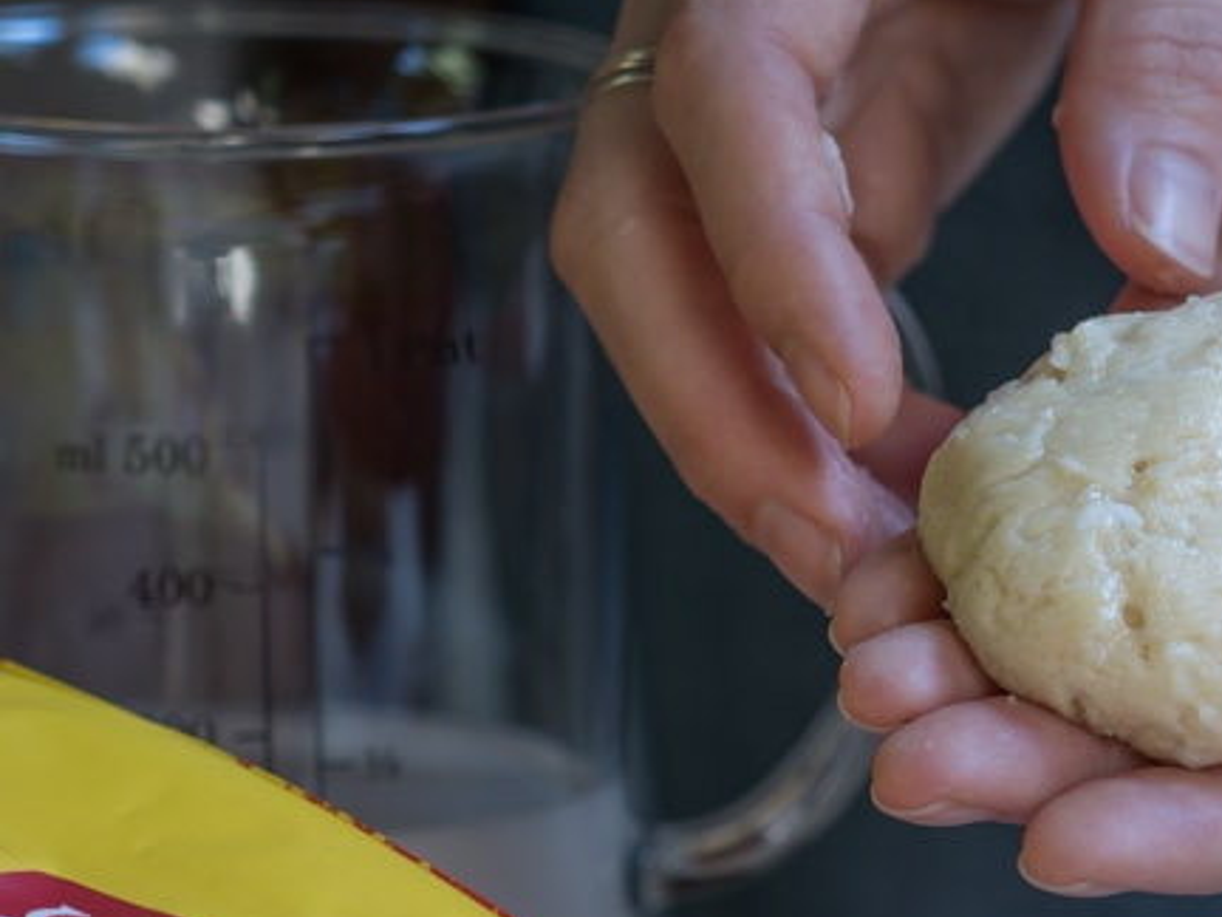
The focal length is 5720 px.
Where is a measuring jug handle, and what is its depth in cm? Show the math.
Position in the image: (784, 782)
Edges: (719, 887), (932, 349)
Apparent size = √((932 − 719)² + (887 − 349)²) = 579 px
True size ≈ 9.1 cm
Distance = focal length × true size ÷ apparent size = 5720 × 9.1 ÷ 579 = 89.9 cm
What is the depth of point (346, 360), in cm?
84.9
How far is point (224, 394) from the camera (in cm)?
83.9
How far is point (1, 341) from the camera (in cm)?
83.9
